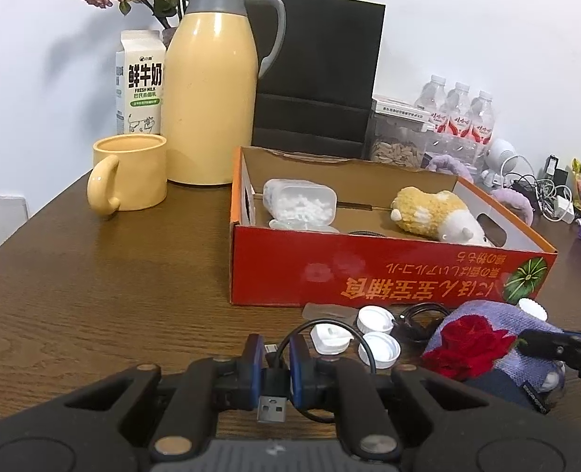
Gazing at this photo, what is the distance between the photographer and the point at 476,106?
2.200ft

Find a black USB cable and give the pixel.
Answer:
(274, 406)

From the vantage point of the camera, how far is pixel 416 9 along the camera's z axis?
59.0 centimetres

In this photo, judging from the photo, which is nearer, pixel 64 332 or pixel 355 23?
pixel 64 332

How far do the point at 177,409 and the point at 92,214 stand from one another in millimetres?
377

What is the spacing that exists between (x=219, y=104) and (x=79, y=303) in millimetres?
315

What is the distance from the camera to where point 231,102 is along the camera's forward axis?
1.479ft

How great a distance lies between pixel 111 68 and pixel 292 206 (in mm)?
567

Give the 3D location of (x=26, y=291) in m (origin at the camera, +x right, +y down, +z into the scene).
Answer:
(-0.228, 0.045, 0.239)

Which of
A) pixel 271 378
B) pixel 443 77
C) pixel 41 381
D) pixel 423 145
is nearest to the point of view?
pixel 271 378

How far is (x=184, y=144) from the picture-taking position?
17.88 inches

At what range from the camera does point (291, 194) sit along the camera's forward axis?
36.5cm

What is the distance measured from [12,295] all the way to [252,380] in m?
0.269

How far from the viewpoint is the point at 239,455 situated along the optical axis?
0.054m

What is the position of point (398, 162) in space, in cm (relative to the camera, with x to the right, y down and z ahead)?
(19.9, -13.6, 61.8)

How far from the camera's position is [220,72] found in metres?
0.421

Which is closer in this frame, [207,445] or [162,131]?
[207,445]

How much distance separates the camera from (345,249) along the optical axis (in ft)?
0.816

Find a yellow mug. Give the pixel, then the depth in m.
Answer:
(129, 176), 0.370 m
